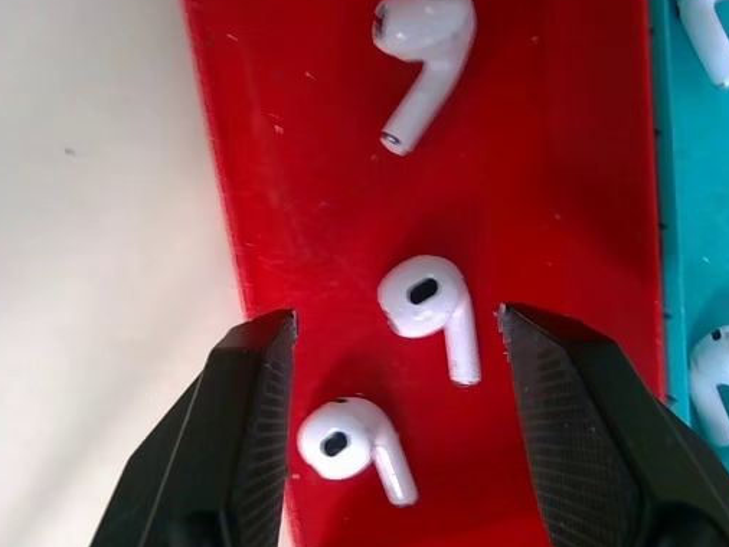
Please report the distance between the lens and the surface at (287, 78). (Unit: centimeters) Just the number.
11.3

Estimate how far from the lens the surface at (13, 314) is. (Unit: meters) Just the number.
0.119

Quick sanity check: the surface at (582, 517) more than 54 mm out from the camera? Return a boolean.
True

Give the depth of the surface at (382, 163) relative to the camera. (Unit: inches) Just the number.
4.7

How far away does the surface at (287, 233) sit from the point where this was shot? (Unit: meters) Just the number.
0.120

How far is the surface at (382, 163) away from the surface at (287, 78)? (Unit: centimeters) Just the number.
2.6

